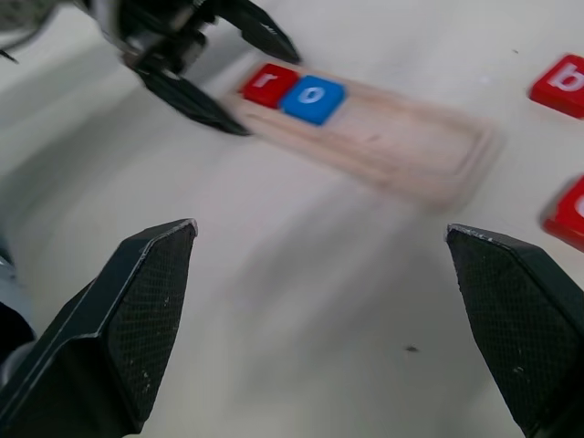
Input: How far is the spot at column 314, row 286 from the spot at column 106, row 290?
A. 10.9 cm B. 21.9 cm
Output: A. 10.9 cm
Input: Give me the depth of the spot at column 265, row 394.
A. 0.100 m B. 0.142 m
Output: B. 0.142 m
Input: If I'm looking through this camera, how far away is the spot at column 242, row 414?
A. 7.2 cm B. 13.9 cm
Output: B. 13.9 cm
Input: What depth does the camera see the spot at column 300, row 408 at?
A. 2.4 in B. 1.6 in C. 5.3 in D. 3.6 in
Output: C. 5.3 in
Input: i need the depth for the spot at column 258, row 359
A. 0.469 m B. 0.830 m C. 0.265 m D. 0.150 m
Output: D. 0.150 m
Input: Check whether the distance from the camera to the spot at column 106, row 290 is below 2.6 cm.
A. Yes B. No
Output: B. No
